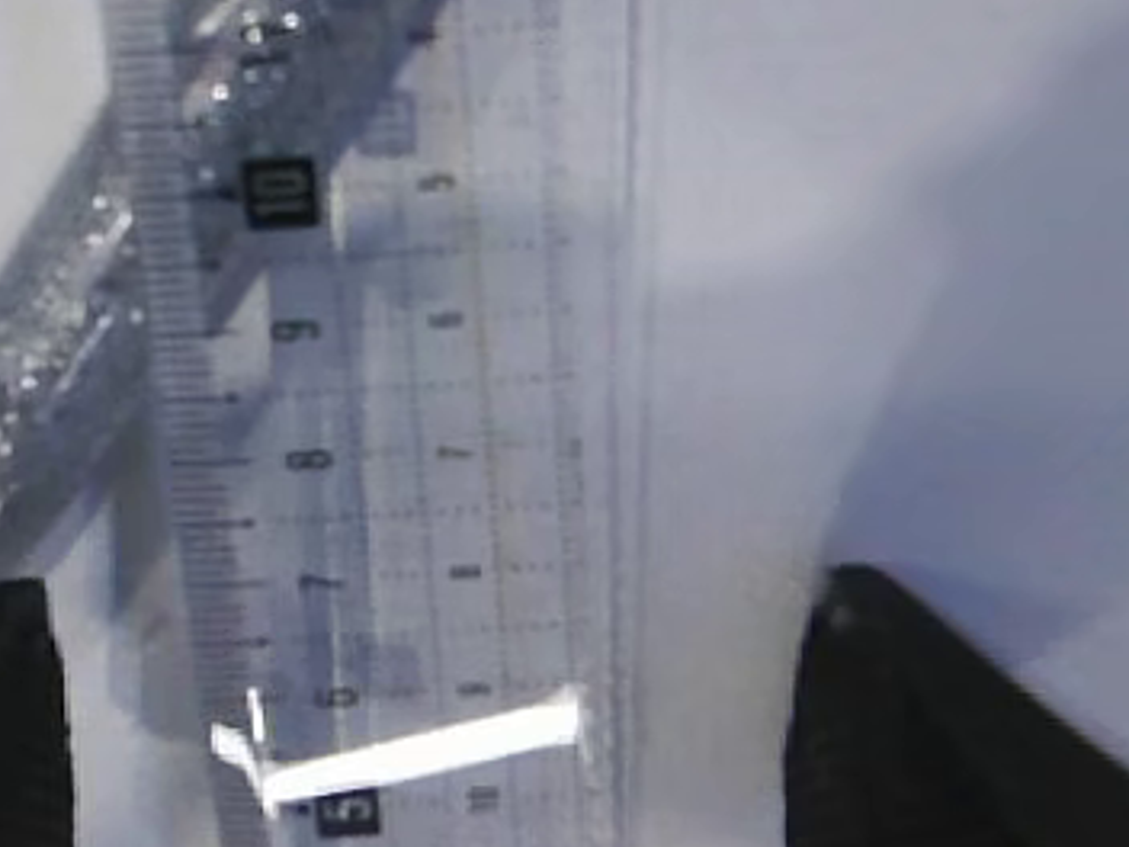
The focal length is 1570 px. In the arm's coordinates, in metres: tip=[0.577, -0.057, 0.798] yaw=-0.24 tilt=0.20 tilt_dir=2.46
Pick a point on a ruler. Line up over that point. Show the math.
Ruler: pixel (495, 643)
Spot straight below the gripper: (424, 612)
Gap right in the picture ≈ 0.005 m
Gap up in the picture ≈ -0.004 m
Picture right, in the arm's axes = (cos(yaw), sin(yaw)) = (cos(-0.24), sin(-0.24)) = (0.971, -0.238)
Picture up, in the arm's axes = (-sin(yaw), cos(yaw)) = (0.238, 0.971)
Move = gap right × picture right + gap up × picture up = 0.005 × (0.971, -0.238) + (-0.004) × (0.238, 0.971) = (0.004, -0.005) m
Goal = tip + move = (0.577, -0.057) + (0.004, -0.005) = (0.581, -0.062) m
Length of the move = √(0.004² + (-0.005)²) = 0.006 m
Lined up before moving (within 0.02 m)? 0.006 < 0.02, so yes
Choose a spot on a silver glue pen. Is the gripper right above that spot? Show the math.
Silver glue pen: pixel (62, 325)
Spot straight below the gripper: (424, 612)
Gap right in the picture ≈ -0.026 m
Gap up in the picture ≈ 0.022 m
Picture right, in the arm's axes = (cos(yaw), sin(yaw)) = (cos(-0.24), sin(-0.24)) = (0.971, -0.238)
Picture up, in the arm's axes = (-sin(yaw), cos(yaw)) = (0.238, 0.971)
Move = gap right × picture right + gap up × picture up = -0.026 × (0.971, -0.238) + 0.022 × (0.238, 0.971) = (-0.020, 0.028) m
Goal = tip + move = (0.577, -0.057) + (-0.020, 0.028) = (0.557, -0.029) m
Length of the move = √((-0.020)² + 0.028²) = 0.034 m
Lined up (within 0.02 m)? 0.034 ≥ 0.02, so no
